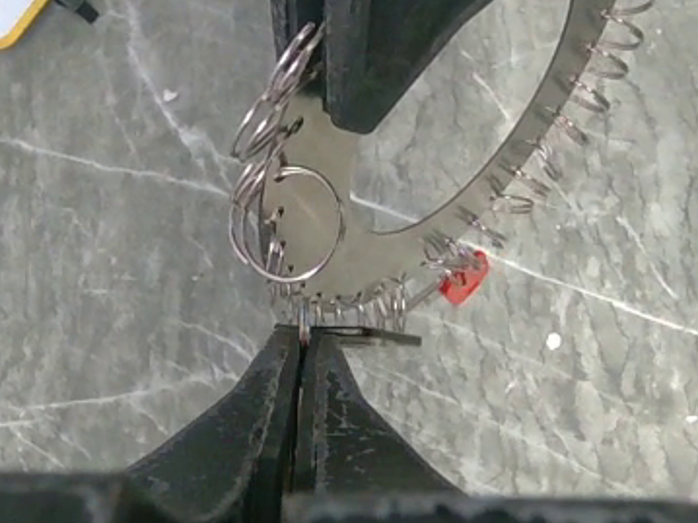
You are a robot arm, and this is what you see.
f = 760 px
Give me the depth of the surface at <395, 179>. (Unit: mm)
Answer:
roughly 404mm
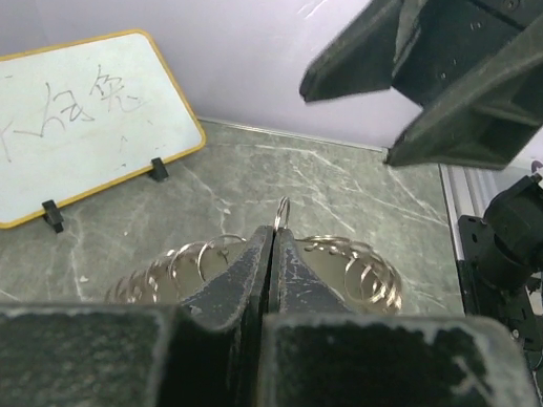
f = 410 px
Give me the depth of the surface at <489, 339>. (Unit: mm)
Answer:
roughly 34mm
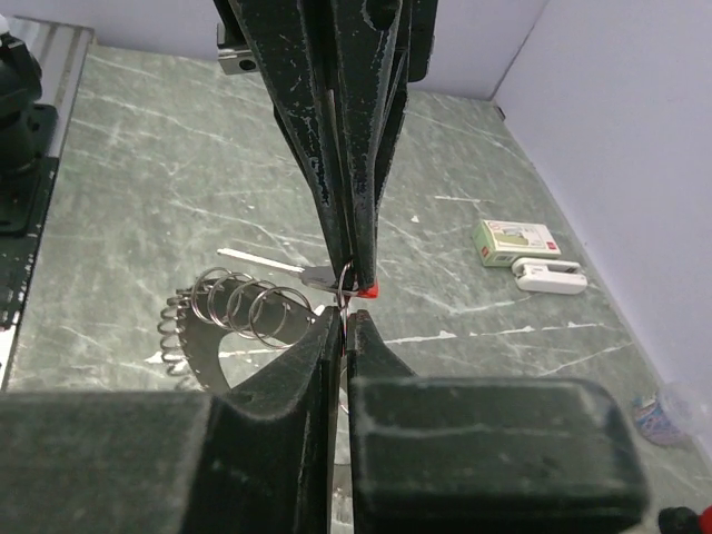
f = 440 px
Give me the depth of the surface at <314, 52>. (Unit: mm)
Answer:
roughly 111mm
